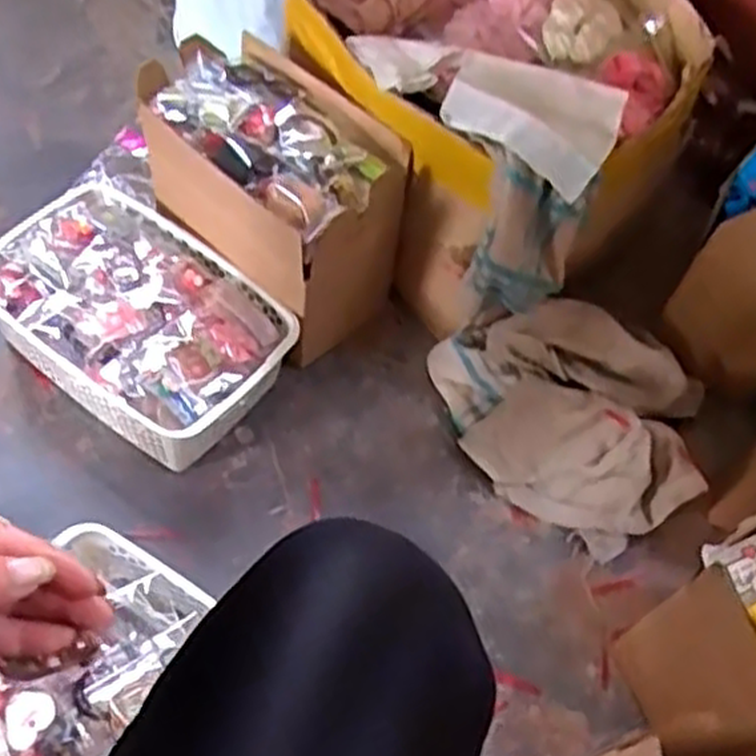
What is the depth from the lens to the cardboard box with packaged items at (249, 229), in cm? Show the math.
Edges: (147, 62), (368, 321)
True span parallel to the image plane ≈ 34.7 cm
Span in pixels = √((368 − 147)² + (321 − 62)²) = 340 px
Focal length ≈ 880 px
Depth = focal length × true span ÷ span in pixels = 880 × 34.7 ÷ 340 = 89.8 cm
